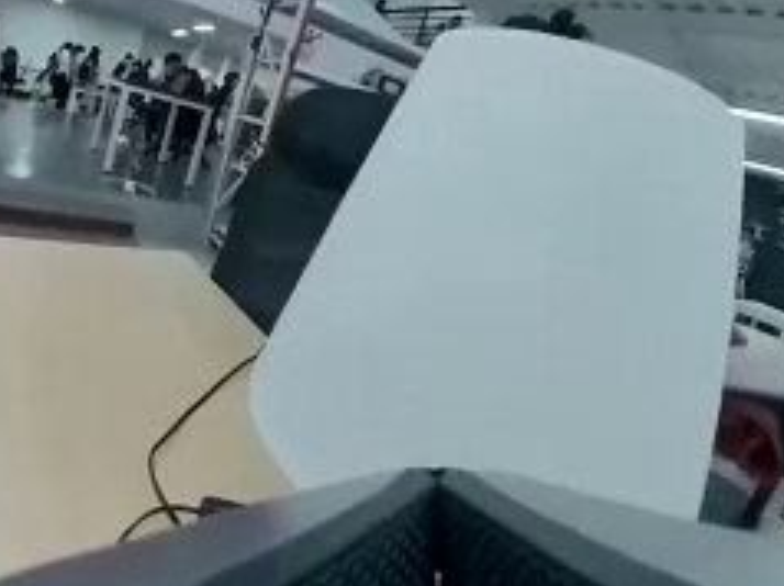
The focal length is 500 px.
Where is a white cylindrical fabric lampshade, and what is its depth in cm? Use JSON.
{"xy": [515, 288], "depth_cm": 16.0}
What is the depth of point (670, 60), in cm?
425.9
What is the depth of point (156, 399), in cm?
47.1
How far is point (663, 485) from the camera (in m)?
0.147
